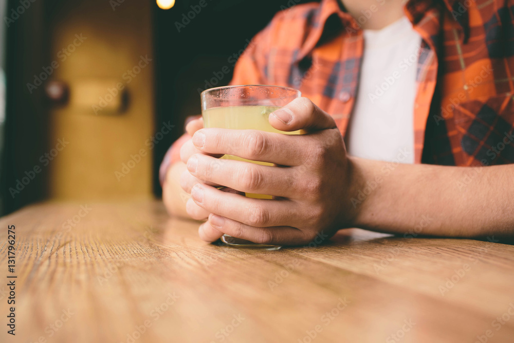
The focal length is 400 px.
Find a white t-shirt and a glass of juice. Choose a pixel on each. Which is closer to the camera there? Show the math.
White t-shirt: pixel (386, 95), depth ≈ 59.0 cm
Glass of juice: pixel (244, 117), depth ≈ 30.4 cm
Depths: 30.4 < 59.0
Answer: glass of juice
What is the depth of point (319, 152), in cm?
30.3
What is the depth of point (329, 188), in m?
0.317
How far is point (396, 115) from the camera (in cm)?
57.5
